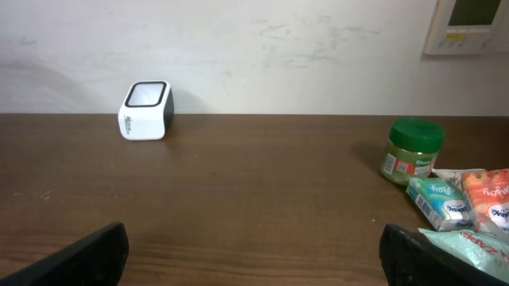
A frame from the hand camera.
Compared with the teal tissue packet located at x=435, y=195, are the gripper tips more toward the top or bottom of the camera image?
The gripper tips are closer to the bottom edge than the teal tissue packet located at x=435, y=195.
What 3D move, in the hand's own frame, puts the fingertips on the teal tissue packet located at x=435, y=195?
Move 222 mm right, 117 mm down and 187 mm forward.
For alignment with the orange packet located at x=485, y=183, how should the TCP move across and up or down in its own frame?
The alignment correction needed for the orange packet located at x=485, y=183 in the end effector's frame is 263 mm right and 92 mm down.
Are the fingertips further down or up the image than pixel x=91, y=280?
In the image, the fingertips appear further up.
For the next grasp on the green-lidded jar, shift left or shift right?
Hmm, right.
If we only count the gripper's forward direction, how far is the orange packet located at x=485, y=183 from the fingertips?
173 mm from the fingertips.
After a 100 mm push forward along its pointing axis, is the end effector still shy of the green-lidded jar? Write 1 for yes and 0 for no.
1
